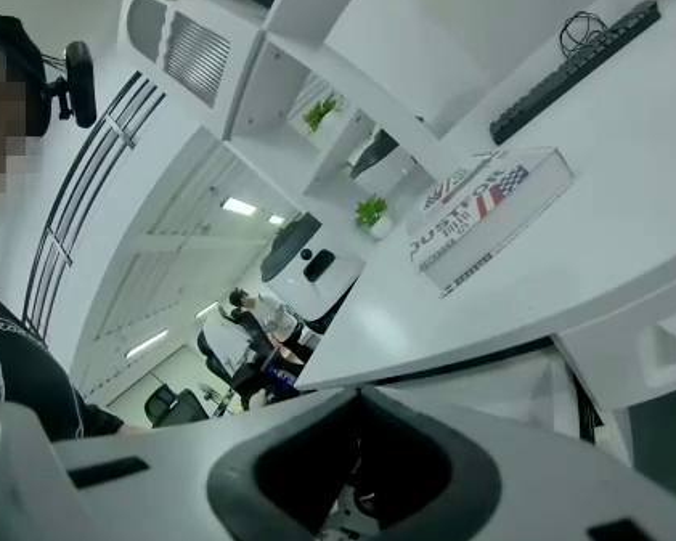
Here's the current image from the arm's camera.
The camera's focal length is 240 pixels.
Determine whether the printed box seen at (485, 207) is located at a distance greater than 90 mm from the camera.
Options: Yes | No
Yes
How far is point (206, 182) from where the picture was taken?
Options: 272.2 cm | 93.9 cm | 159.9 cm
272.2 cm
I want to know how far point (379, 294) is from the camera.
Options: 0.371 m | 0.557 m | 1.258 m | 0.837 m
0.371 m
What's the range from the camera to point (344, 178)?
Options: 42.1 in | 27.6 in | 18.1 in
27.6 in
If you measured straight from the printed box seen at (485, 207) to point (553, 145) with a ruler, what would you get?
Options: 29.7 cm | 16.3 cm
16.3 cm
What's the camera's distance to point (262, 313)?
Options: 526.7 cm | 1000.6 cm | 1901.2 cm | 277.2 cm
277.2 cm
